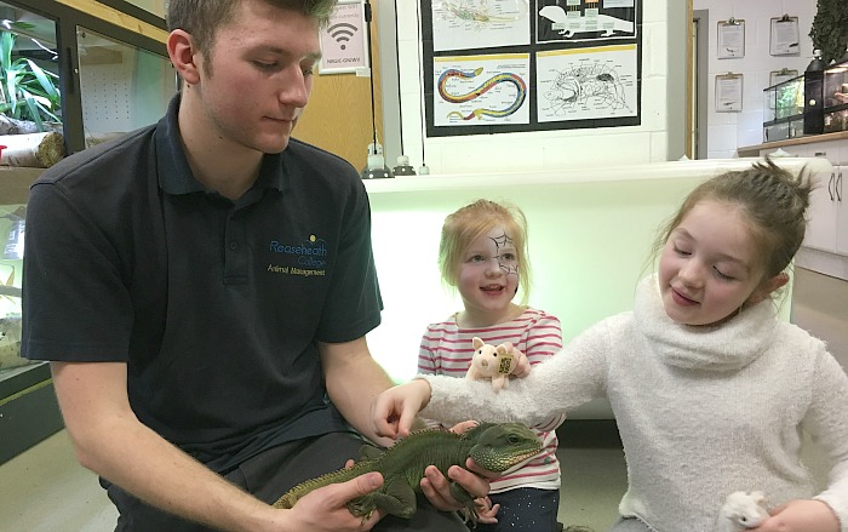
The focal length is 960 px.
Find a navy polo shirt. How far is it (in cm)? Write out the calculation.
Pixel: (200, 286)
Edges: (29, 224), (356, 337)
Apparent size = sqrt((356 - 29)^2 + (337 - 224)^2) = 346 px
Actual size: about 48.3 cm
Distance from the camera = focal length * actual size / apparent size = 960 * 48.3 / 346 = 134.0 cm
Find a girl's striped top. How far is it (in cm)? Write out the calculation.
Pixel: (532, 344)
Edges: (454, 315), (556, 487)
Apparent size = sqrt((556 - 454)^2 + (487 - 315)^2) = 200 px
Actual size: about 36.1 cm
Distance from the camera = focal length * actual size / apparent size = 960 * 36.1 / 200 = 173.3 cm
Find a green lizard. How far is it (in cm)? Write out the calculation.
Pixel: (424, 455)
Edges: (274, 505), (538, 438)
Apparent size = sqrt((538 - 274)^2 + (505 - 438)^2) = 272 px
Actual size: about 36.5 cm
Distance from the camera = focal length * actual size / apparent size = 960 * 36.5 / 272 = 128.8 cm
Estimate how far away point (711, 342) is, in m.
1.300
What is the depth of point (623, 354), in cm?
139.4
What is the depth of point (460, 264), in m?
1.768
